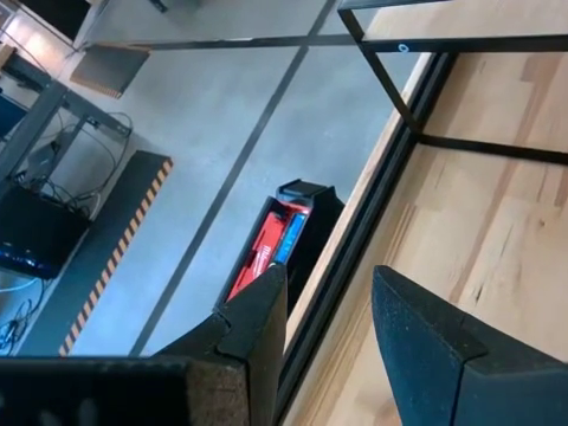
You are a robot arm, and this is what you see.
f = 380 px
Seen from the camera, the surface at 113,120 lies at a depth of 287.5 cm.
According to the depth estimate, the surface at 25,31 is 400.4 cm from the camera.
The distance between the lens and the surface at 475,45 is 22.4 cm.
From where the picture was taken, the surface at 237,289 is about 103.9 cm away.
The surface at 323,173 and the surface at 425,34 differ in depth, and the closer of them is the surface at 425,34.
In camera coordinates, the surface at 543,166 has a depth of 30.7 cm.
